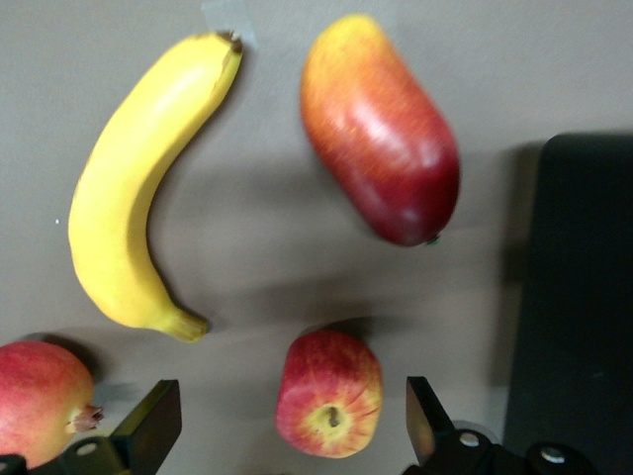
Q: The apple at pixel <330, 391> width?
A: approximately 0.06 m
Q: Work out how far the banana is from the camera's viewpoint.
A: approximately 0.19 m
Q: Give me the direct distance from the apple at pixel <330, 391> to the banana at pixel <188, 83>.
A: approximately 0.18 m
